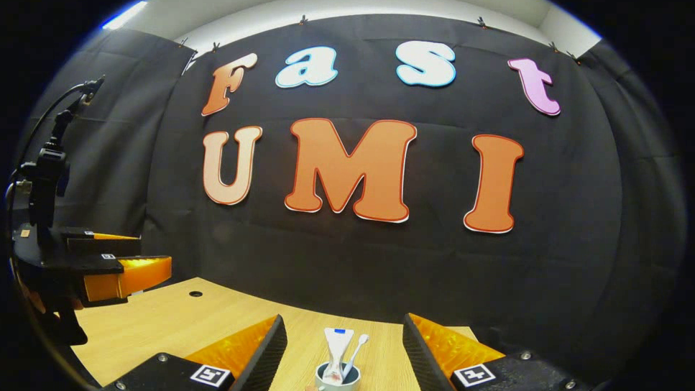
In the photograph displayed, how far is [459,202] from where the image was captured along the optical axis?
0.557 m

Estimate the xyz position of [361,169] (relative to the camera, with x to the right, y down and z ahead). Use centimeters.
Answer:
(3.7, -7.8, 61.8)

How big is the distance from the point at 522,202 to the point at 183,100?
1389mm

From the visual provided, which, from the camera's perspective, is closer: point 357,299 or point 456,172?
point 456,172

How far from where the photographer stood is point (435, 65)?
57.7 cm

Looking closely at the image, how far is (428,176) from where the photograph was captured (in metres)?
0.577

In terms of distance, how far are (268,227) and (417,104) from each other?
61.2 centimetres

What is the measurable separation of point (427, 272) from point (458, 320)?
23.2cm

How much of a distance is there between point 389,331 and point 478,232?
1.331ft

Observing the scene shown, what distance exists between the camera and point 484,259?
0.539 metres

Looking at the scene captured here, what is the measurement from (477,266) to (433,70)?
2.179 ft

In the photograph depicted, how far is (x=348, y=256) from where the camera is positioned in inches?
25.01

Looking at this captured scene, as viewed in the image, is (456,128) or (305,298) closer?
(456,128)

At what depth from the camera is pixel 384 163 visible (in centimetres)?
60.3

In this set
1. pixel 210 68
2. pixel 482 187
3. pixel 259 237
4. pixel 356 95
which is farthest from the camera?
pixel 210 68

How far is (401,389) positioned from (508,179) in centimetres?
63.5

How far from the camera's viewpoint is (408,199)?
23.22 inches

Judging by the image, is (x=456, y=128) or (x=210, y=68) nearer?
(x=456, y=128)

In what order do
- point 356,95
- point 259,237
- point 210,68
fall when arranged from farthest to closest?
point 210,68 > point 259,237 > point 356,95

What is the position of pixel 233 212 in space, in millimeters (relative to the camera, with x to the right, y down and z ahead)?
(-394, 57, 728)

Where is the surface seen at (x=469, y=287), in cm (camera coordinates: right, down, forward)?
(35.8, 29.0, 55.0)

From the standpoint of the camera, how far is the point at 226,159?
28.94 inches

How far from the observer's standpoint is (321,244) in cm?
65.3
